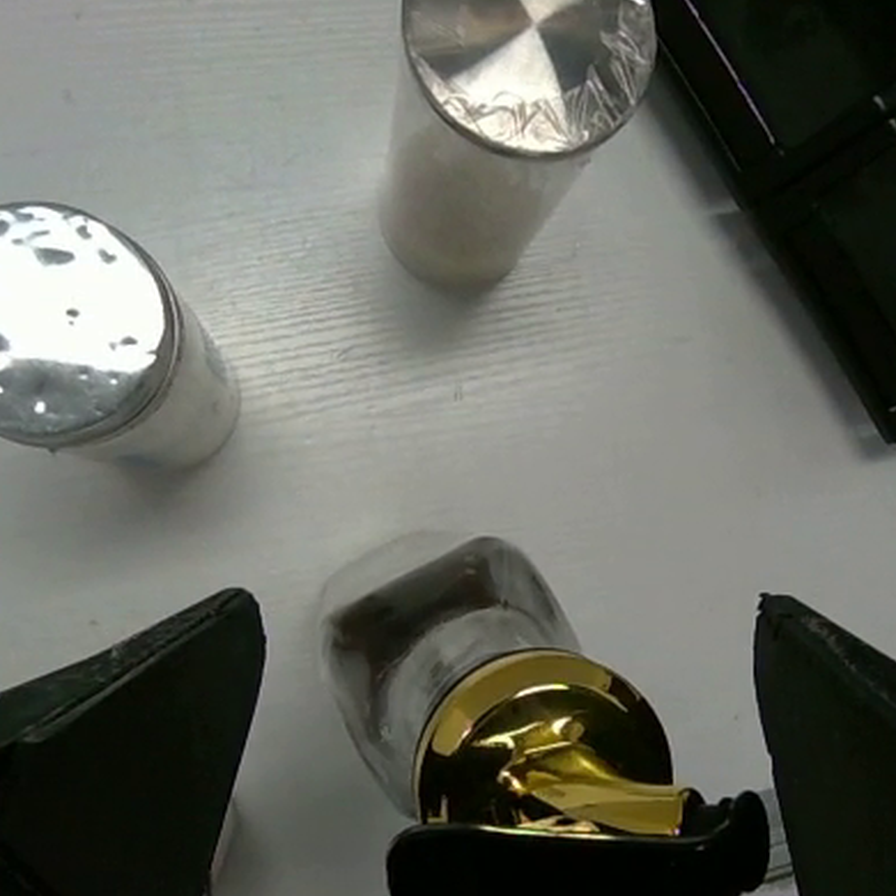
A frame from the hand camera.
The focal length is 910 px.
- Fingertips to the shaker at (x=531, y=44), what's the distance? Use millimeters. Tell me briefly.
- The shaker at (x=531, y=44) lies roughly 163 mm from the fingertips.
